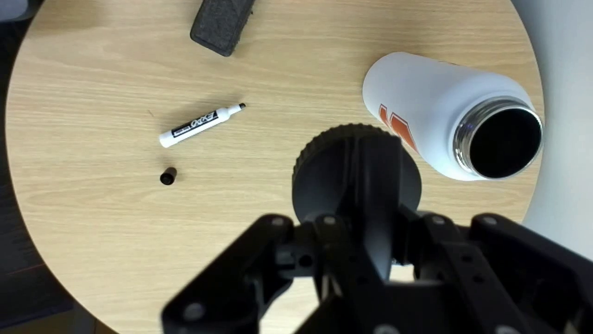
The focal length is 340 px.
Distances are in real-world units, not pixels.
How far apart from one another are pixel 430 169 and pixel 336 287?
1.524ft

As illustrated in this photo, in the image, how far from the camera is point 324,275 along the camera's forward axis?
0.344ft

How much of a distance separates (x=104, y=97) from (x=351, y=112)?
319 mm

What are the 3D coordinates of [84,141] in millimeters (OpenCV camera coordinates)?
(-281, -35, 446)

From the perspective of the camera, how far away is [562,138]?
0.496 metres

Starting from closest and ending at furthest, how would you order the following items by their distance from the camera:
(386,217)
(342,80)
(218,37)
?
(386,217) → (218,37) → (342,80)

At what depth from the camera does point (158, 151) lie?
461 millimetres

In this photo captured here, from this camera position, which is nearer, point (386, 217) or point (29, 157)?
point (386, 217)

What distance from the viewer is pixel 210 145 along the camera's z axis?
465 mm

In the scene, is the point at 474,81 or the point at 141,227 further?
the point at 141,227

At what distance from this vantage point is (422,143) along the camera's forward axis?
0.936 feet

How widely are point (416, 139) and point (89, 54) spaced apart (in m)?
0.386

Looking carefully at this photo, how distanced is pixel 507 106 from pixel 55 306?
177.0cm

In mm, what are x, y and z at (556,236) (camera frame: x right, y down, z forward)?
(412, 109, 544)

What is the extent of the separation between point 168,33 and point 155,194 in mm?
219

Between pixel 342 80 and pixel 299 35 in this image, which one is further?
pixel 342 80

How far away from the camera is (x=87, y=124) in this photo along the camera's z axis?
43.8 cm

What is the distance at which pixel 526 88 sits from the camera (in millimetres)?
477

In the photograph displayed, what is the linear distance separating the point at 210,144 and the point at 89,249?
25.1cm

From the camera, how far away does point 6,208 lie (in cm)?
125.3

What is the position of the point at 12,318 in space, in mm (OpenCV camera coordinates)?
(-1204, 631, 1430)

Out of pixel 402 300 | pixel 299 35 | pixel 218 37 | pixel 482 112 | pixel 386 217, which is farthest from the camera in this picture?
pixel 299 35

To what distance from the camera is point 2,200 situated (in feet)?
4.068
